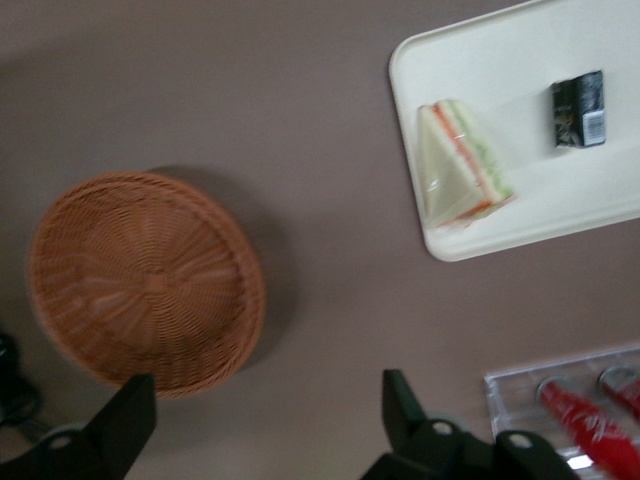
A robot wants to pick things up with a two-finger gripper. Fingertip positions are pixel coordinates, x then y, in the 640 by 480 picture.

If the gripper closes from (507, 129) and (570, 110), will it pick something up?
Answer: No

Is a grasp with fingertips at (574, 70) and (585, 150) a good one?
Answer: Yes

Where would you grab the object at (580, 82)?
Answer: [[541, 116], [609, 111]]

